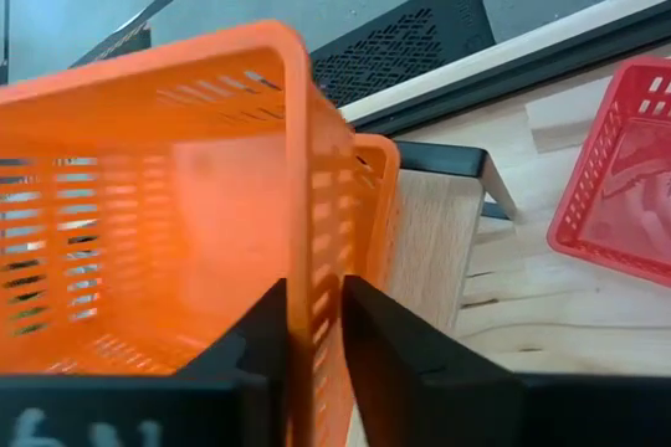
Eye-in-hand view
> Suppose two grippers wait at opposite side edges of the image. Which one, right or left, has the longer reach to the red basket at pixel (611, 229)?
left
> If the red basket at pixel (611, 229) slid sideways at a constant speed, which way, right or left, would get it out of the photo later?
left
